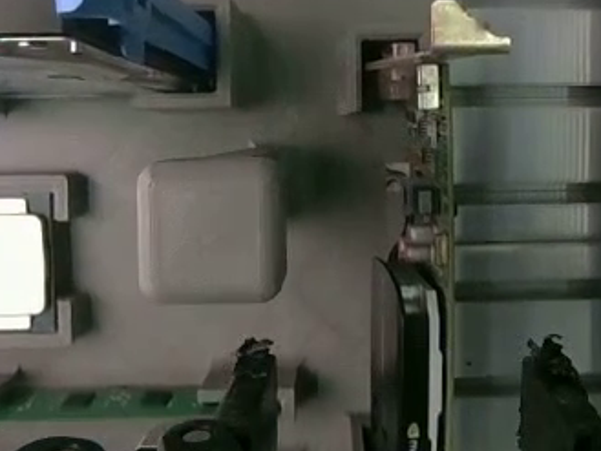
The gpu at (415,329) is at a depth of 21 cm.
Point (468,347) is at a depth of 30 cm.
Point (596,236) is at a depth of 28 cm.
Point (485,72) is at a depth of 28 cm.
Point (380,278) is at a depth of 24 cm.
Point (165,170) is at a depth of 15 cm.
